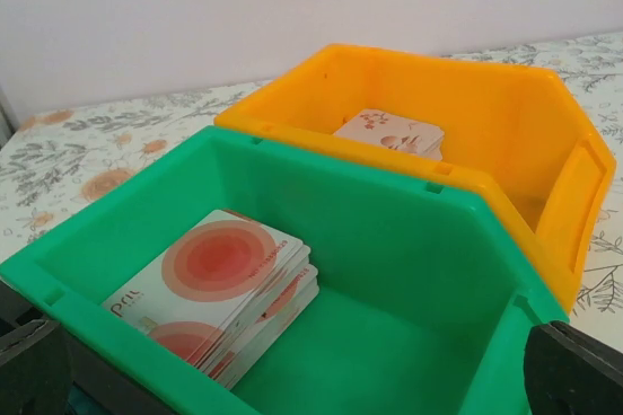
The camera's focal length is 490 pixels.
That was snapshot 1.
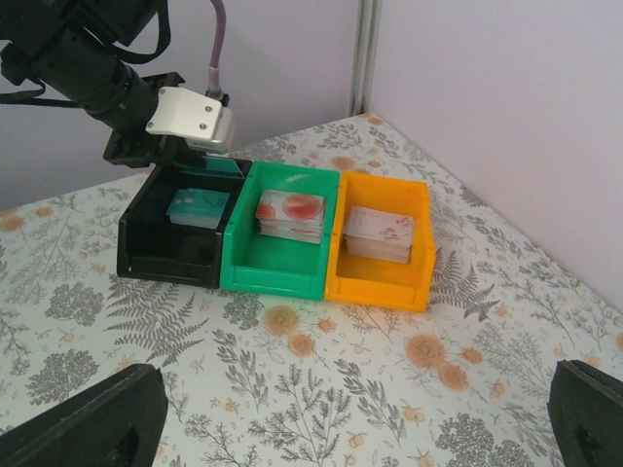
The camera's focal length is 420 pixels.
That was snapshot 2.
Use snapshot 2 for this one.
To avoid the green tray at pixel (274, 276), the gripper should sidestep right.
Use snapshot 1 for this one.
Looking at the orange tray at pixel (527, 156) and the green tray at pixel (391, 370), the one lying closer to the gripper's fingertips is the green tray.
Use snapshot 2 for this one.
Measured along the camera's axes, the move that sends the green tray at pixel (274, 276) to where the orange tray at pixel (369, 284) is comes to 11.0cm right, 0.9cm down and 0.0cm forward.
